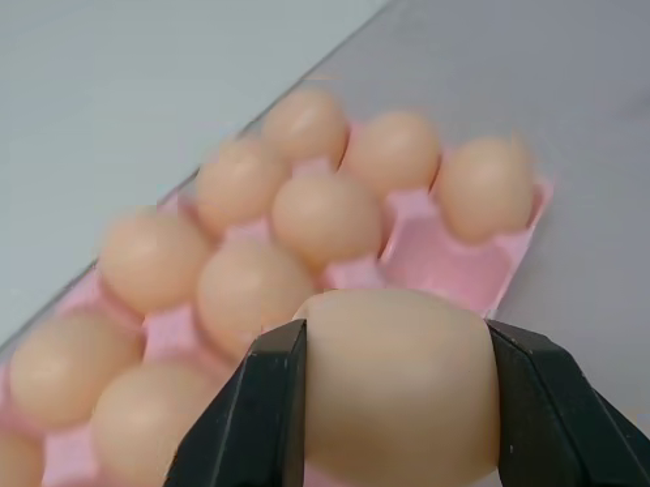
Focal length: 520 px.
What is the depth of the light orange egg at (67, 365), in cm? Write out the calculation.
Real size ≈ 3.9 cm
Endpoints: (23, 416), (109, 319)
Size in pixels = √((109 - 23)² + (416 - 319)²) = 130 px
Depth = focal length × real size / size in pixels = 520 × 3.9 / 130 = 15.6 cm
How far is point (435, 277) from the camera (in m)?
0.188
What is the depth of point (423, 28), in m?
0.359
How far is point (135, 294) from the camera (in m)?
0.174
